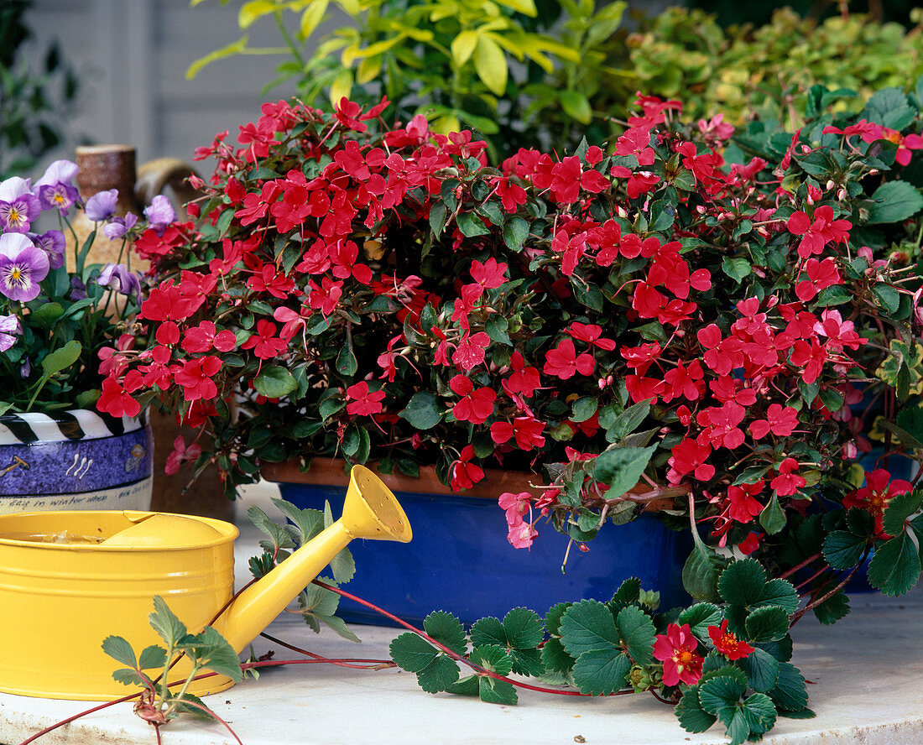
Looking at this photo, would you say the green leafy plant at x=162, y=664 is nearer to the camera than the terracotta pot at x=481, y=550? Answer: Yep.
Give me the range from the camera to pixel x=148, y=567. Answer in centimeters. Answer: 105.7 centimeters.
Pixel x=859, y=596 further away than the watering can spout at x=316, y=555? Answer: Yep.
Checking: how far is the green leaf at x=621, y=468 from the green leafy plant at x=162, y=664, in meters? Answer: 0.391 meters.
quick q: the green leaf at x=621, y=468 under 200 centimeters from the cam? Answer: Yep.
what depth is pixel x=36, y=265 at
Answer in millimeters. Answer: 1172 millimeters.
